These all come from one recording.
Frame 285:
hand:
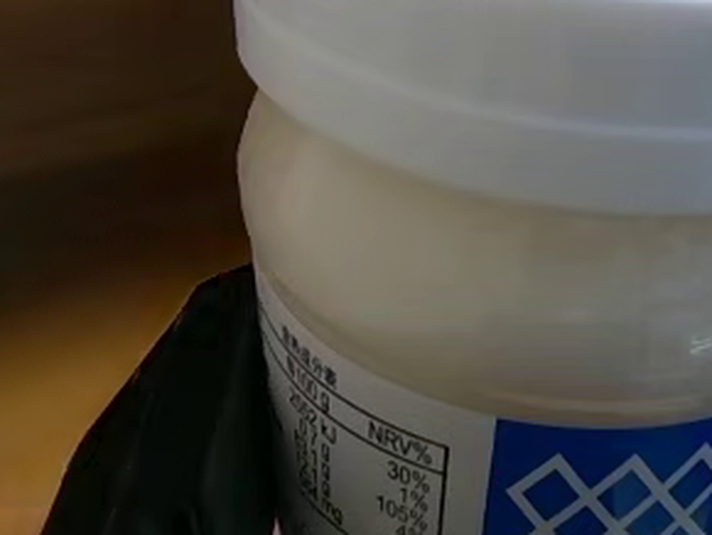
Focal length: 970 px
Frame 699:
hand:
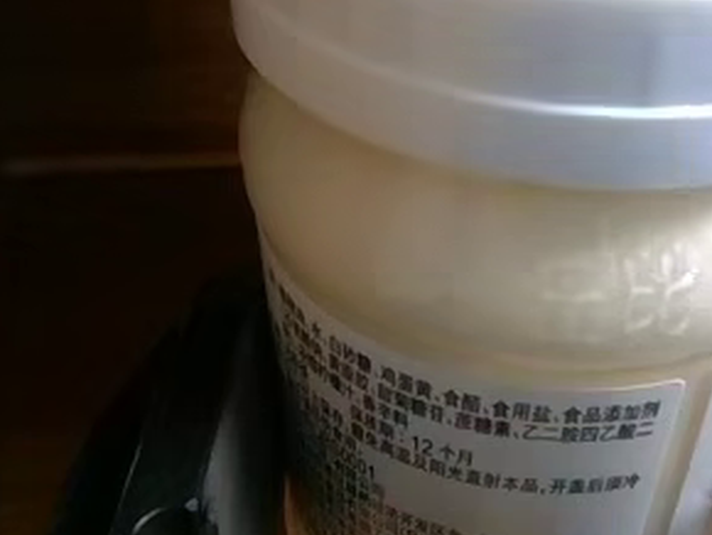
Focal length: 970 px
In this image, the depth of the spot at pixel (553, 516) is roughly eight centimetres.
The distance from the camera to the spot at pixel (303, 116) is seven centimetres.
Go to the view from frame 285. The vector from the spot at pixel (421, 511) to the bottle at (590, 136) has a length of three centimetres.
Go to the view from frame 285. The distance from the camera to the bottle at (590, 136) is five centimetres.
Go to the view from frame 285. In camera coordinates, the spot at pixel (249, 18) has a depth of seven centimetres.
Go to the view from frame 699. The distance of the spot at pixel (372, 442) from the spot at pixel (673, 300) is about three centimetres.
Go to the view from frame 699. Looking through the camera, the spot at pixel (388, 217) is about six centimetres away.
